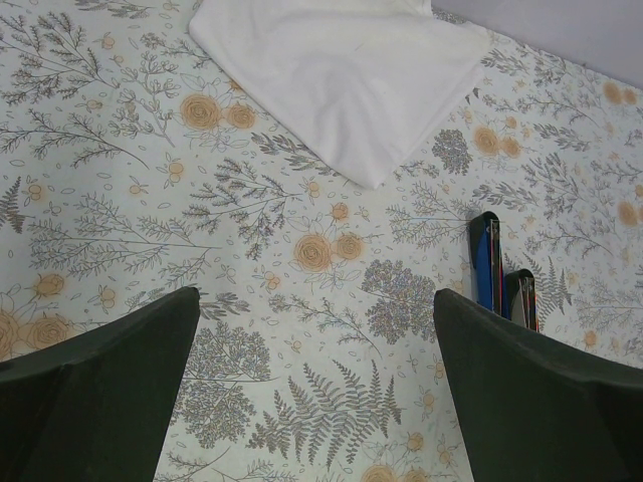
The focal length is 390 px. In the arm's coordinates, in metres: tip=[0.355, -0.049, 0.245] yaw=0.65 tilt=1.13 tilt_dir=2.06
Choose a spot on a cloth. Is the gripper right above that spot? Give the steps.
Cloth: at (342, 81)
Where the gripper would land: (235, 320)
Offset right in the image ≈ 0.100 m
Offset up in the image ≈ 0.264 m
Image right, in the arm's axes = (cos(yaw), sin(yaw)) = (cos(0.65), sin(0.65)) = (0.796, 0.605)
Image up, in the arm's axes = (-sin(yaw), cos(yaw)) = (-0.605, 0.796)
Move = offset right × image right + offset up × image up = 0.100 × (0.796, 0.605) + 0.264 × (-0.605, 0.796) = (-0.080, 0.271) m
Target = tip + move = (0.355, -0.049) + (-0.080, 0.271) = (0.275, 0.222) m
Distance to move = √((-0.080)² + 0.271²) = 0.283 m
Lined up (within 0.02 m)? 0.283 ≥ 0.02, so no
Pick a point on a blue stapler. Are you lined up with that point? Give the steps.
Blue stapler: at (487, 261)
Where the gripper would land: (235, 320)
Offset right in the image ≈ 0.275 m
Offset up in the image ≈ 0.069 m
Image right, in the arm's axes = (cos(yaw), sin(yaw)) = (cos(0.65), sin(0.65)) = (0.796, 0.605)
Image up, in the arm's axes = (-sin(yaw), cos(yaw)) = (-0.605, 0.796)
Move = offset right × image right + offset up × image up = 0.275 × (0.796, 0.605) + 0.069 × (-0.605, 0.796) = (0.177, 0.221) m
Target = tip + move = (0.355, -0.049) + (0.177, 0.221) = (0.532, 0.172) m
Distance to move = √(0.177² + 0.221²) = 0.283 m
Lined up (within 0.02 m)? 0.283 ≥ 0.02, so no
